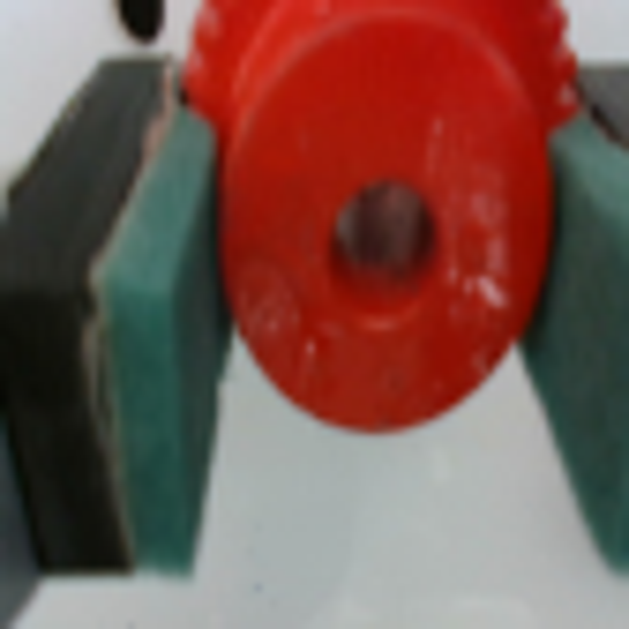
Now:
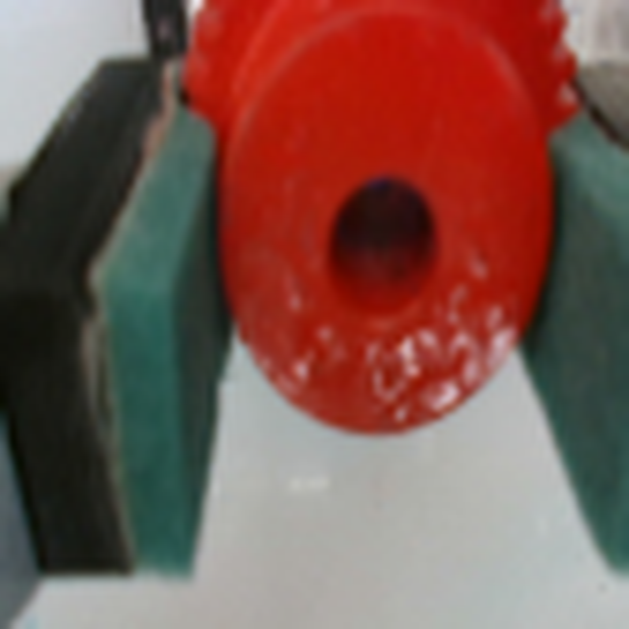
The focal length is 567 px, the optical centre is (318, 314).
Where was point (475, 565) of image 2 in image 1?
[517, 606]
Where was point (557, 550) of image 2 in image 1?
[592, 585]
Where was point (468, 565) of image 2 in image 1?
[511, 607]
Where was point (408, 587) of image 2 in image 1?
out of view
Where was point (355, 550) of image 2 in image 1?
[406, 605]
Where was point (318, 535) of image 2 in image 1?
[369, 595]
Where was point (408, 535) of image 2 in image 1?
[455, 586]
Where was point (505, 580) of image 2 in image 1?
[545, 616]
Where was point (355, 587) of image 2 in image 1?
out of view
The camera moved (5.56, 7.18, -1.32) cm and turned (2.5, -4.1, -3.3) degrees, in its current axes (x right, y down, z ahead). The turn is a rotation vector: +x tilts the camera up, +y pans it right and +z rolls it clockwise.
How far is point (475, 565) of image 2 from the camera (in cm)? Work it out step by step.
In image 1: (517, 606)
Lens distortion: too large to triangulate
Estimated depth ≈ 40.7 cm
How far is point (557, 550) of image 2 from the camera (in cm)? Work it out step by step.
In image 1: (592, 585)
Lens distortion: too large to triangulate
Estimated depth ≈ 40.5 cm
